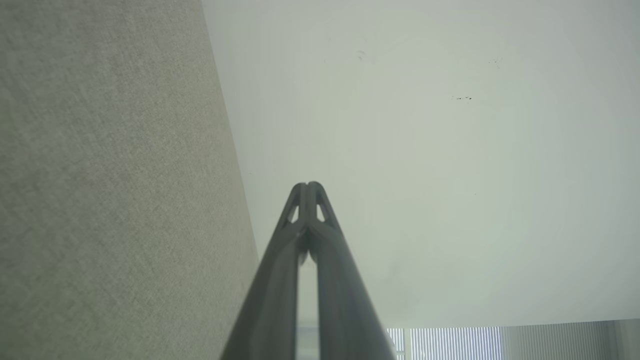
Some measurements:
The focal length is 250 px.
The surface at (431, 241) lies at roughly 0.806 m from the camera.
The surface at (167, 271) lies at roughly 0.220 m from the camera.
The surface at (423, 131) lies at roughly 0.645 m from the camera.
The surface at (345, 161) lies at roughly 0.684 m from the camera.
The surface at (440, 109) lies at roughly 0.613 m from the camera.
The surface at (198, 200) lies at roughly 0.279 m from the camera.
